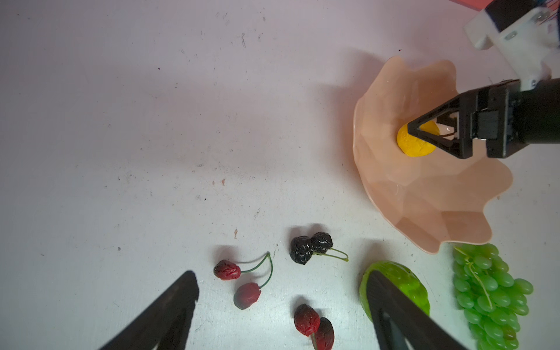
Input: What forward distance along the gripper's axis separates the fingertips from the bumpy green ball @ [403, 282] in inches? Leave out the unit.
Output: 3.4
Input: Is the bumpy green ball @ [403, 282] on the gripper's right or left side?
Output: right
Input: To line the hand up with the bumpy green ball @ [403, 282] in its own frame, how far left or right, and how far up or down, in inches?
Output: right by 5.7 / down by 4.8
